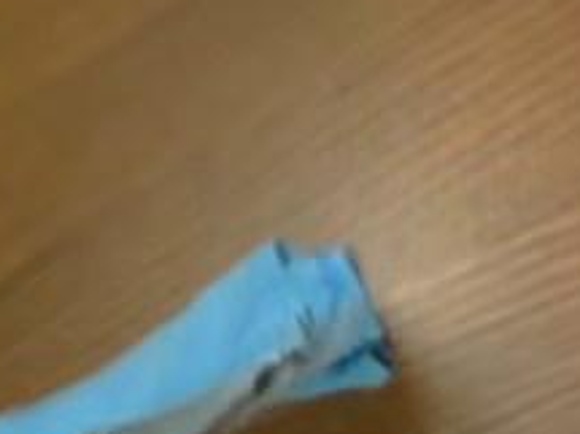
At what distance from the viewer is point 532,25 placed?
455mm

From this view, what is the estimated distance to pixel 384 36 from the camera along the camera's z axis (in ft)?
1.548

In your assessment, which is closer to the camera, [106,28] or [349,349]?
[349,349]

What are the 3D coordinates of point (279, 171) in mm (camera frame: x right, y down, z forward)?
(-7, -24, 472)

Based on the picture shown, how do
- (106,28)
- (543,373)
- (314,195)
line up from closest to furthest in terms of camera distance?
(543,373) → (314,195) → (106,28)

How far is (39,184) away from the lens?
0.504 m

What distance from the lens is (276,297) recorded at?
1.497 feet

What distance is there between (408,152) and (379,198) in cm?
2.7

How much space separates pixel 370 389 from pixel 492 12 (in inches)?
7.77

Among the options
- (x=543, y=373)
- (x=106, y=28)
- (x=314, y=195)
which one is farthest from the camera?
(x=106, y=28)

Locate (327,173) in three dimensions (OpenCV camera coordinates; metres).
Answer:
(0.018, -0.022, 0.465)

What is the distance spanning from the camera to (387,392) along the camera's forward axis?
43.8 centimetres

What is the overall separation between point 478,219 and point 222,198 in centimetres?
13.1

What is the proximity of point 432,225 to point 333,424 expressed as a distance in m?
0.110

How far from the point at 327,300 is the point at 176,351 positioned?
0.278 ft

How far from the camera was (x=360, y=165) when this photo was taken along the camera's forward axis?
0.462 m

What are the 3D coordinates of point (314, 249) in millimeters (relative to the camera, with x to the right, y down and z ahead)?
(11, 17, 459)

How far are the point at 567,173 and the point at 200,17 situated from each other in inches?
8.29

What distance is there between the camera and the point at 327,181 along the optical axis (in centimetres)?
46.4

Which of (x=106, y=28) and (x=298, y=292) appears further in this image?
(x=106, y=28)

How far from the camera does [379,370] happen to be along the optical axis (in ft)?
1.445

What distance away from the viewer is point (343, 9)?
480 millimetres
